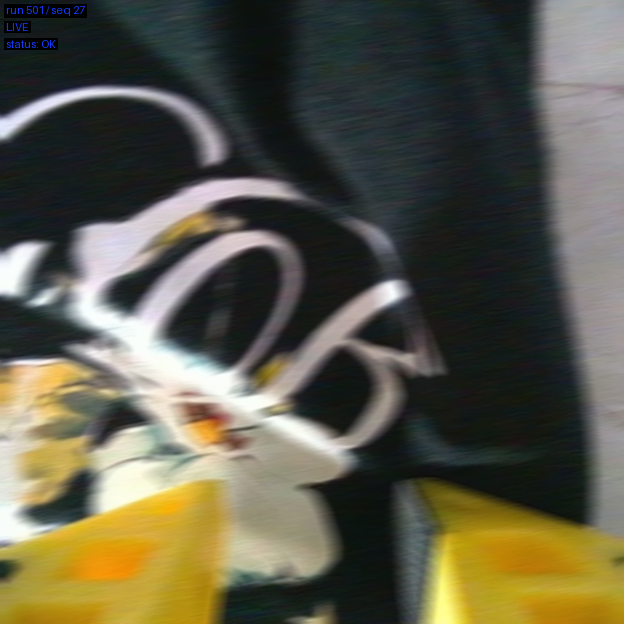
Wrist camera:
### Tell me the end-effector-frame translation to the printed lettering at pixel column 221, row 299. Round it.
It's 0.02 m left, 0.04 m up and 0.01 m forward.

